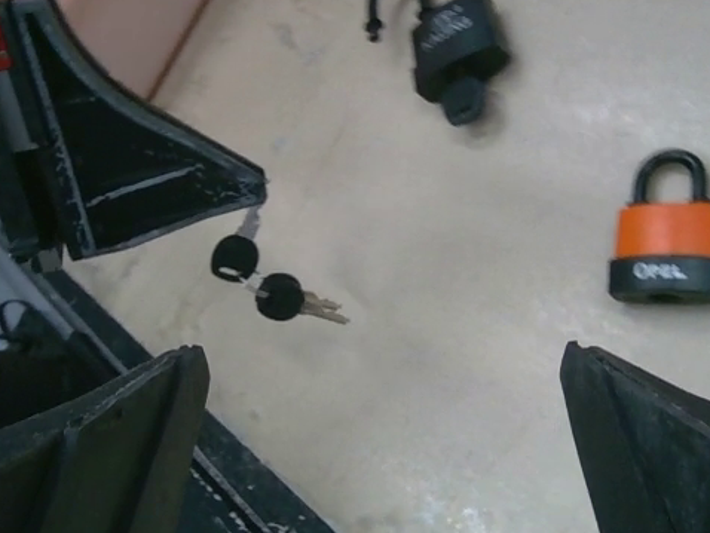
1. Approaching the orange padlock near (663, 266) to sweep it over to the black padlock near (462, 54): come at it from the left or right, in camera terms?
right
2. If the black padlock near (462, 54) were nudged slightly to the left from the camera's view, would the black padlock near (462, 54) and the orange padlock near (663, 266) end up further apart or closer together?
further apart
